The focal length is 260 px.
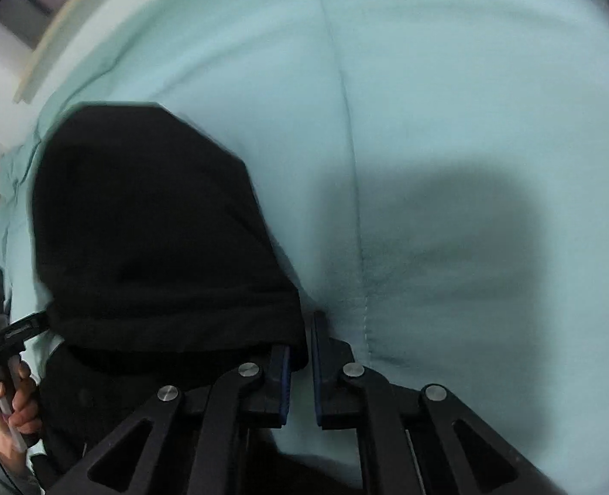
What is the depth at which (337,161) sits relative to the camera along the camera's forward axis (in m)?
0.12

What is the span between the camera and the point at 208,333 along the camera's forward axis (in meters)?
0.10

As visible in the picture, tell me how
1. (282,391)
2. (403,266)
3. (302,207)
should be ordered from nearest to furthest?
(282,391) < (403,266) < (302,207)

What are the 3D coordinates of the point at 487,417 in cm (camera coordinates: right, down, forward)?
(7.0, 6.4, 6.7)

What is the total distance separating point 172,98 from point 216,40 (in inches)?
3.18

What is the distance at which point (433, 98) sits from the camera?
107mm

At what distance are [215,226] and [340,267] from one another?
56 mm

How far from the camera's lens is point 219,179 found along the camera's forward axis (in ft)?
0.41

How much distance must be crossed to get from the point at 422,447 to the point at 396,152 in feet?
0.37

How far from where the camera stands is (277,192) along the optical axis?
0.12 meters

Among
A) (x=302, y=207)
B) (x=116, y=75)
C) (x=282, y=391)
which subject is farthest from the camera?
(x=116, y=75)

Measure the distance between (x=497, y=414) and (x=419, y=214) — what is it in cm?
8.8

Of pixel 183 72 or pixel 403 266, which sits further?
pixel 183 72

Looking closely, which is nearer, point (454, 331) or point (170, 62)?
point (454, 331)

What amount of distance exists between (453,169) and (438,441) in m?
0.10

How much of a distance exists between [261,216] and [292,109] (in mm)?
66

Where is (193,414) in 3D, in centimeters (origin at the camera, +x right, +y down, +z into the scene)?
(-3.3, 4.9, 6.2)

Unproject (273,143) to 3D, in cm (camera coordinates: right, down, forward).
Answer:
(-1.7, -5.6, 13.4)

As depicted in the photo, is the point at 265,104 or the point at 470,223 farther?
the point at 265,104

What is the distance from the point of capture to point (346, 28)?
142 millimetres

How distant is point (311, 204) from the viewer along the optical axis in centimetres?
11.6

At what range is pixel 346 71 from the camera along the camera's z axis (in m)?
0.13

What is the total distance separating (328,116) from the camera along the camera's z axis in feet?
0.41
